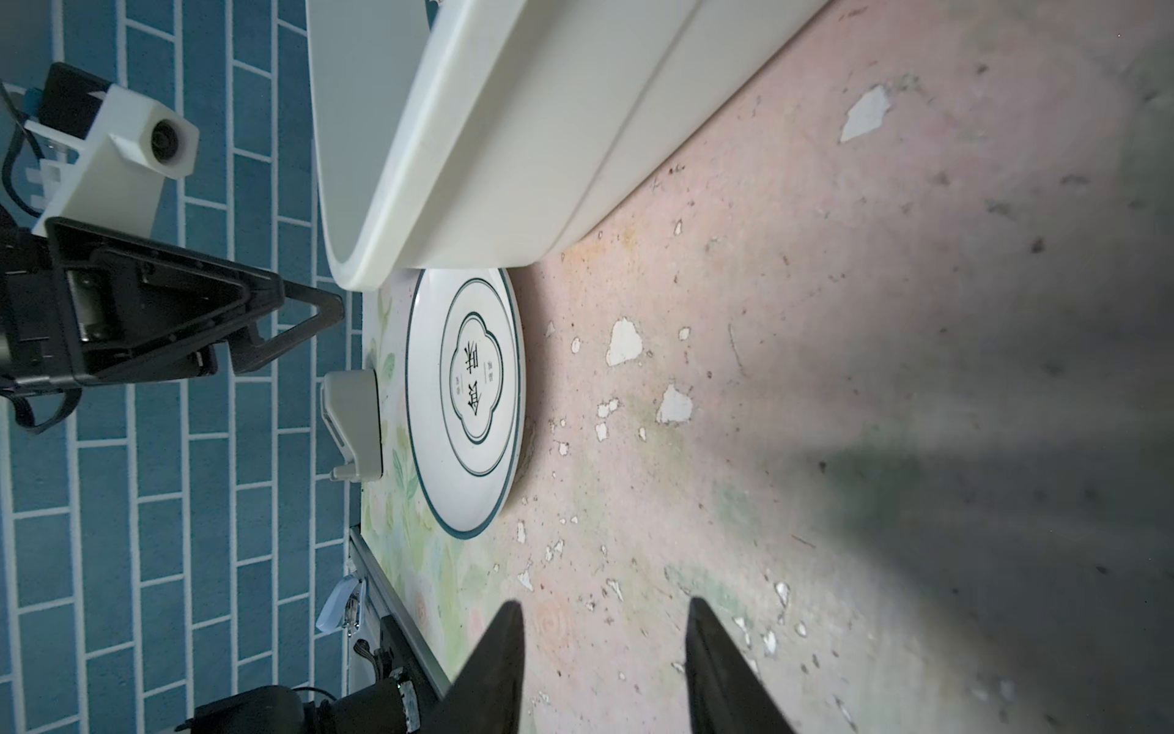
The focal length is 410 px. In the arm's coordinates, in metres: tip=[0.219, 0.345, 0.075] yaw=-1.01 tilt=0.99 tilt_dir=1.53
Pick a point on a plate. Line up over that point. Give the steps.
Plate: pixel (466, 355)
Going straight down, the gripper lands at: (739, 555)
Offset right in the image: about -0.198 m
Offset up in the image: about 0.072 m
Image right, in the arm's axes = (cos(yaw), sin(yaw)) = (cos(-1.01), sin(-1.01)) = (0.532, -0.847)
Image up, in the arm's axes = (-sin(yaw), cos(yaw)) = (0.847, 0.532)
Move = offset right * image right + offset up * image up = -0.198 * (0.532, -0.847) + 0.072 * (0.847, 0.532) = (-0.044, 0.206) m
Target = tip + move = (0.219, 0.345) + (-0.044, 0.206) = (0.175, 0.551) m
Length of the move = sqrt((-0.044)^2 + 0.206^2) = 0.211 m
Lined up already (within 0.02 m)? 0.211 >= 0.02, so no
